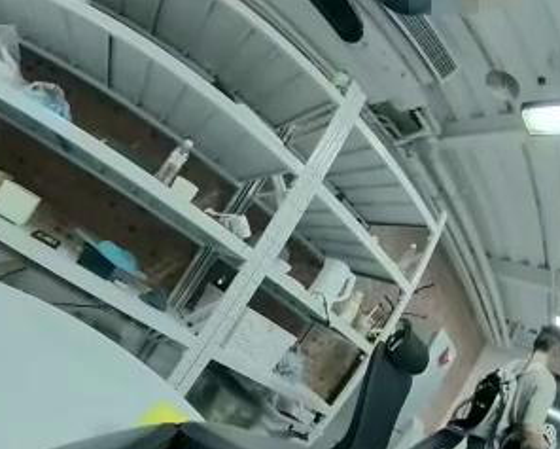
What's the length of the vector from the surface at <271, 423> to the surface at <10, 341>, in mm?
Around 1360 mm.
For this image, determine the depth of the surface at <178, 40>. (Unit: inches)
Maybe 55.6 in.
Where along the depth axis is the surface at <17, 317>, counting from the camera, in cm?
22.9 cm, roughly.
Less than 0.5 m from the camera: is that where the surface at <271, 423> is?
No
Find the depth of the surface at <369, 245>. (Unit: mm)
I'd estimate 1501 mm.
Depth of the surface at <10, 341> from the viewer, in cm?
About 19.1 cm.
